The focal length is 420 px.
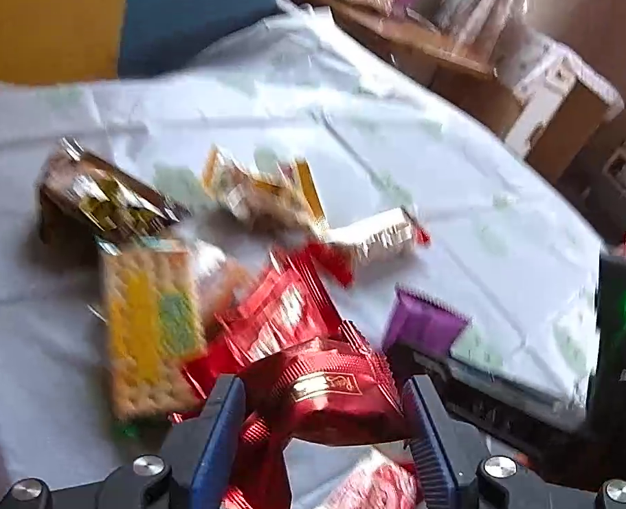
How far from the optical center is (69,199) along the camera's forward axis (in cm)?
23.7

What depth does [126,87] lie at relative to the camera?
41.5cm

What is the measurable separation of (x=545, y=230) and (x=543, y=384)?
0.988ft

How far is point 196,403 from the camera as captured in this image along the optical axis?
19.3cm

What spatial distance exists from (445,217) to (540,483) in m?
0.41

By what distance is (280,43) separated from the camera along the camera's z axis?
84.5cm

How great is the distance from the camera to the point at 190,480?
71 millimetres

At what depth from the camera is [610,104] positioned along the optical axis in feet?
6.03

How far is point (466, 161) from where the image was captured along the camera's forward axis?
59.3 centimetres

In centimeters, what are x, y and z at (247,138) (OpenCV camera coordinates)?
(-6.7, -11.9, 42.0)

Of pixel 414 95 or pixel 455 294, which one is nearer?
pixel 455 294

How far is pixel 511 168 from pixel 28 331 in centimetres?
71.0

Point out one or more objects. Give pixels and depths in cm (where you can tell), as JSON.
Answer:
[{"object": "dark red foil snack pack", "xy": [326, 393]}, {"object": "yellow cracker pack", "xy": [151, 331], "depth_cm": 20.3}]

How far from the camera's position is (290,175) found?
0.36 m

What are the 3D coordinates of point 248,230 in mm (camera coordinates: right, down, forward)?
(-51, -19, 330)

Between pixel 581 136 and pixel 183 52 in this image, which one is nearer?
pixel 183 52

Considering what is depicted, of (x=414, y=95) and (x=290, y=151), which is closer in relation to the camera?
(x=290, y=151)

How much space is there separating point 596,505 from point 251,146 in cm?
40.6
